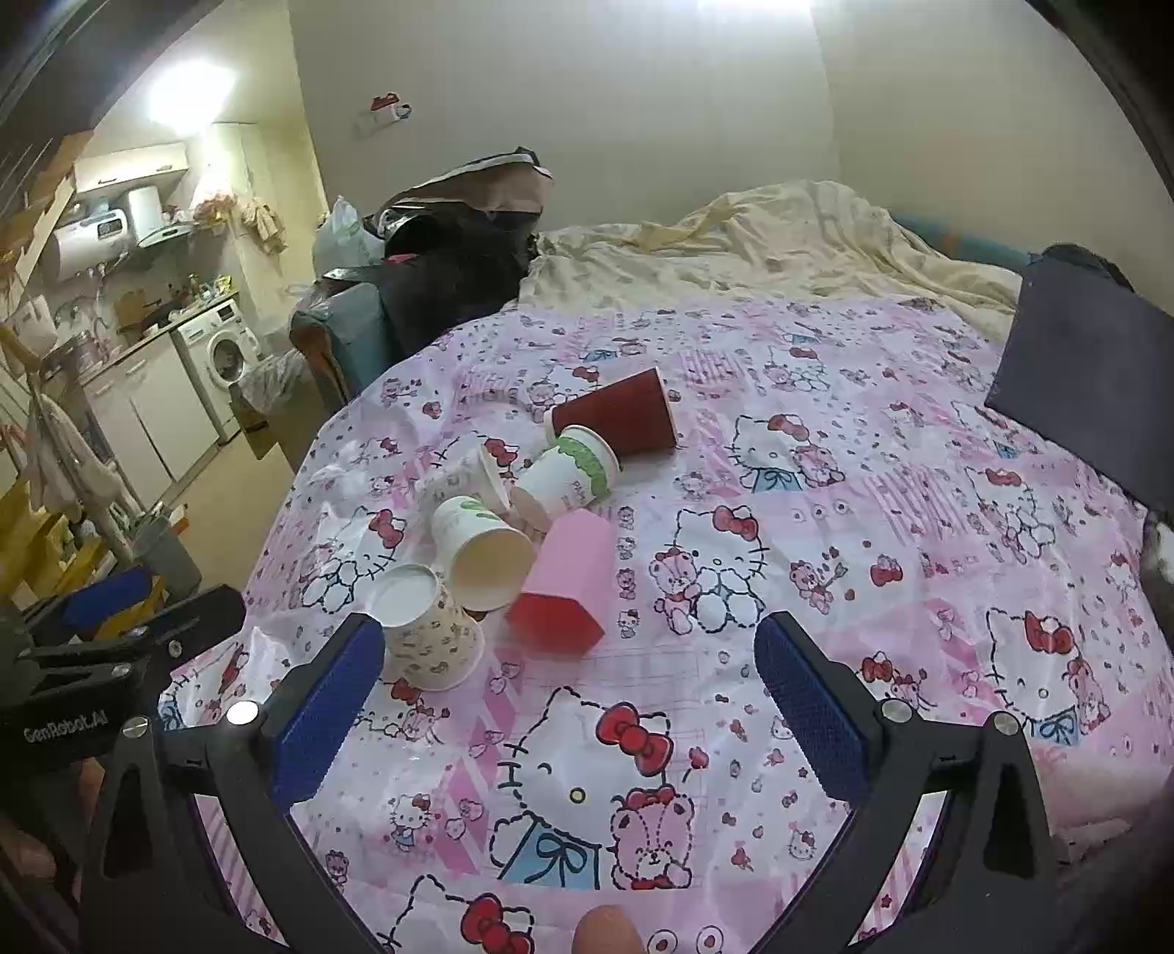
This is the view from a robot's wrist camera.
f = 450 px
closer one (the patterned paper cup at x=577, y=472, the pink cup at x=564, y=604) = pink cup
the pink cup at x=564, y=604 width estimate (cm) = 6.1
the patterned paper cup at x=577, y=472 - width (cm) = 5.9
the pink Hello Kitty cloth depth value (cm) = 37.6
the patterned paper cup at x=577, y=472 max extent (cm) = 9.9
